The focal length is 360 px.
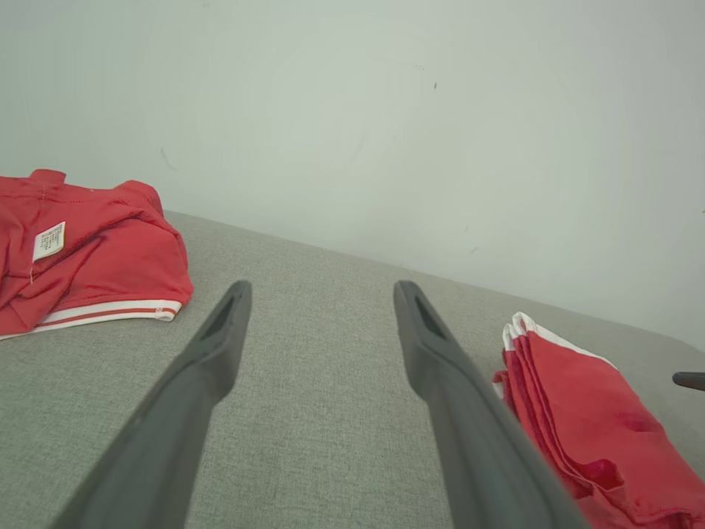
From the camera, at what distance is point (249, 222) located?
0.615 metres

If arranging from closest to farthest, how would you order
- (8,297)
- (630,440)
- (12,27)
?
(8,297), (630,440), (12,27)

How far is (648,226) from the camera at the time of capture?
0.666 m

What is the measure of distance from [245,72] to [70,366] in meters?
0.453

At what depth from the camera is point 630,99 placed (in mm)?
561

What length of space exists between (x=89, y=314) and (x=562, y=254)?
28.62 inches

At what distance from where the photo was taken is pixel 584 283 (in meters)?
0.720

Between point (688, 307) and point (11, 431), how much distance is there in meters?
1.046

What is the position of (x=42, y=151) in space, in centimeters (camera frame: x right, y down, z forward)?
(-51.7, -18.9, 53.5)

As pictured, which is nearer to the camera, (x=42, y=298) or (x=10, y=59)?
(x=42, y=298)

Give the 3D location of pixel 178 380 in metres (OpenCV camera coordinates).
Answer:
(-0.035, 0.023, 0.069)

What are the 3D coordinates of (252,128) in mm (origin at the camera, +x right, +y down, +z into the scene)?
(-156, -213, 542)

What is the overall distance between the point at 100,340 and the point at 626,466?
0.383 metres

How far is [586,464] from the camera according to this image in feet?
0.827

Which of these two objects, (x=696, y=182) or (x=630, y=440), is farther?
(x=696, y=182)

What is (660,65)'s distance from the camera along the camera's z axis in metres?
0.541

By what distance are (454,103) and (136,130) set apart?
499 millimetres

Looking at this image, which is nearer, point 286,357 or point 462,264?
point 286,357

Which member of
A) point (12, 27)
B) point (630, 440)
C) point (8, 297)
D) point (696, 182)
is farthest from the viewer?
point (696, 182)

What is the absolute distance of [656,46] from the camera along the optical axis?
1.735 feet

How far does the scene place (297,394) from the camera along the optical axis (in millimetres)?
258

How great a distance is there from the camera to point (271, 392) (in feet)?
0.830

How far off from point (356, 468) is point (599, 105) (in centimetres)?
62.2
